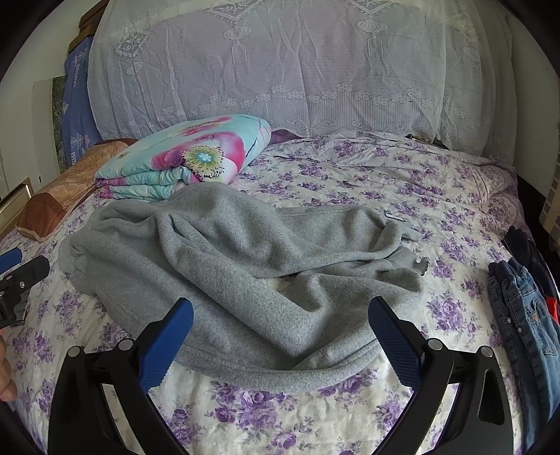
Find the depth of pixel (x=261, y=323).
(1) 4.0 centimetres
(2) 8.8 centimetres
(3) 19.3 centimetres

3

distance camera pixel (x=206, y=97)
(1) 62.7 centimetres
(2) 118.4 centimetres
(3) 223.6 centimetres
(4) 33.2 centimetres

1

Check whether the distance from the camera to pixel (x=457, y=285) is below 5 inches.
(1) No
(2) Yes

1

